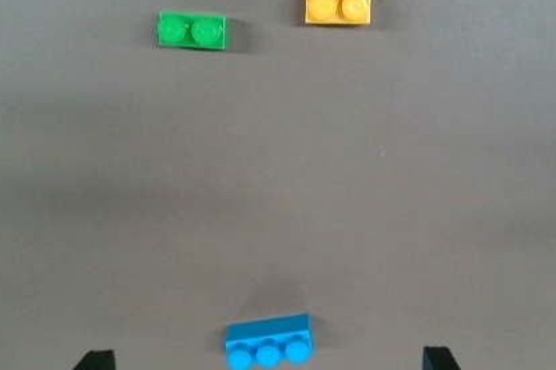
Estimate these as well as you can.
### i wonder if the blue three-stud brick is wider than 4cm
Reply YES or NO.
YES

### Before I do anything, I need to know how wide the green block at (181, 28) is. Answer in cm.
3.1cm

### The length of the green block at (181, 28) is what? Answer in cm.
6.5cm

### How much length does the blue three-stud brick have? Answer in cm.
9.5cm

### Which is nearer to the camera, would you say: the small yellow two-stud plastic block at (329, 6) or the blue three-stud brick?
the small yellow two-stud plastic block

